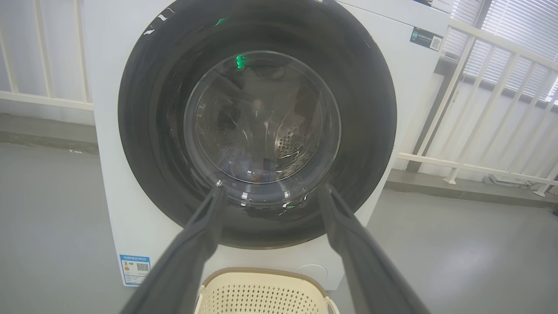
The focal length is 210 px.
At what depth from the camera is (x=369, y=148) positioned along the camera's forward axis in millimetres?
391

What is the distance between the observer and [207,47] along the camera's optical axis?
1.027ft

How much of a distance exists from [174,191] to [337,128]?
1.062 ft

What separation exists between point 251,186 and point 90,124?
107.3 centimetres

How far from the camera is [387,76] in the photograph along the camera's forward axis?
342mm

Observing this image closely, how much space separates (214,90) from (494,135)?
5.058ft

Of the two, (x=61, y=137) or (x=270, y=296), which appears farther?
(x=61, y=137)

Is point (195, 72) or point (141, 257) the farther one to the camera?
point (141, 257)

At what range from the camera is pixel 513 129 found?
44.68 inches

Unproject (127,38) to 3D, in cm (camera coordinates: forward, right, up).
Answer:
(29.3, -21.9, 16.4)

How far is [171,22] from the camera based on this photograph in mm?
277

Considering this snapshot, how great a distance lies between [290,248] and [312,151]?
0.26 metres

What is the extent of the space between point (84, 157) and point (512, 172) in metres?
2.34

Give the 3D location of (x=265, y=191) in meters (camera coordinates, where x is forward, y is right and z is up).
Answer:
(0.459, -0.029, -0.085)

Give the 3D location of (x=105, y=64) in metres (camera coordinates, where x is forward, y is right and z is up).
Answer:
(0.303, -0.259, 0.131)

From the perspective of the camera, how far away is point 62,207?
0.64 m

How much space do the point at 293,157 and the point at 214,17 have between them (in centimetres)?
27.7

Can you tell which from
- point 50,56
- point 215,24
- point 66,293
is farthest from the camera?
point 50,56

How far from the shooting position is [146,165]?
359mm

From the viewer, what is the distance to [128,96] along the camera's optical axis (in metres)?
0.30

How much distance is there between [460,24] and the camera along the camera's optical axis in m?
0.94

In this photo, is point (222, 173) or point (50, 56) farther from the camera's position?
point (50, 56)

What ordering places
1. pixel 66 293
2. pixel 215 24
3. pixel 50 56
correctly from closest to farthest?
1. pixel 215 24
2. pixel 66 293
3. pixel 50 56
